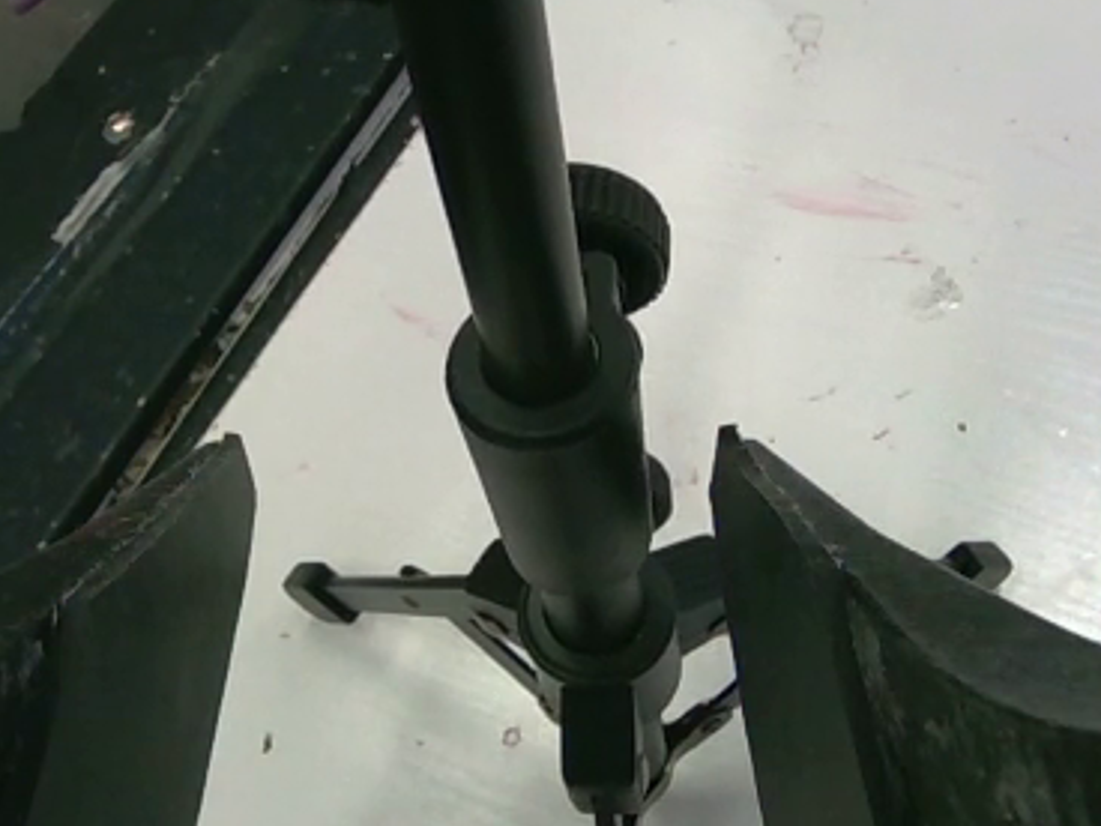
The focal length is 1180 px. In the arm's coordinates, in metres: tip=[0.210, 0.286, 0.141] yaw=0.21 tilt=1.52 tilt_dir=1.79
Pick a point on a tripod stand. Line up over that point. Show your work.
Tripod stand: at (587, 618)
Going straight down, the gripper lands at: (477, 472)
Gap right in the picture ≈ 0.012 m
Gap up in the picture ≈ -0.012 m
Picture right, in the arm's axes = (cos(yaw), sin(yaw)) = (cos(0.21), sin(0.21)) = (0.978, 0.208)
Picture up, in the arm's axes = (-sin(yaw), cos(yaw)) = (-0.208, 0.978)
Move = gap right × picture right + gap up × picture up = 0.012 × (0.978, 0.208) + (-0.012) × (-0.208, 0.978) = (0.014, -0.009) m
New position = tip + move = (0.210, 0.286) + (0.014, -0.009) = (0.224, 0.277) m
Length of the move = √(0.014² + (-0.009)²) = 0.017 m
Lined up already (within 0.02 m)? 0.017 < 0.02, so yes
